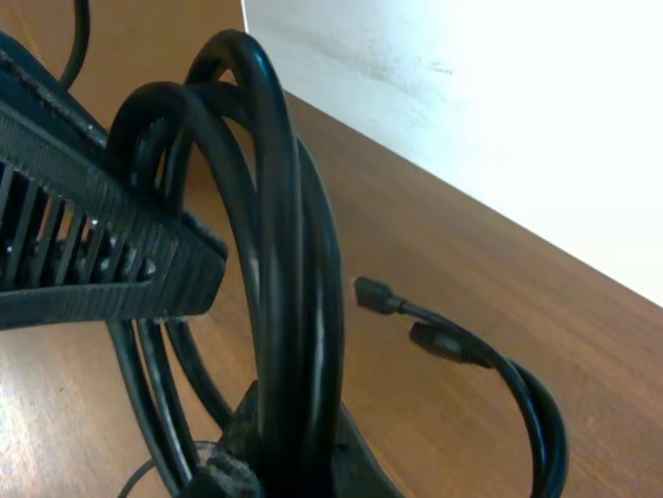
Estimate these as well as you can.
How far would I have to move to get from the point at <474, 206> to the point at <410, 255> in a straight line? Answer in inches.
They're about 5.8 in apart.
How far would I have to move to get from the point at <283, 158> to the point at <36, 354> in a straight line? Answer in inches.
They're about 22.5 in apart.
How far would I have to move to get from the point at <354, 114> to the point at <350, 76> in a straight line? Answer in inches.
They're about 2.7 in apart.
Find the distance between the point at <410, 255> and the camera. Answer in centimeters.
The camera is 62.3 cm from the point at <410, 255>.
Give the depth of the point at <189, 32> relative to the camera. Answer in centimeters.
It's roughly 89.7 cm from the lens.
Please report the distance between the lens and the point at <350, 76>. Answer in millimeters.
The camera is 793 mm from the point at <350, 76>.
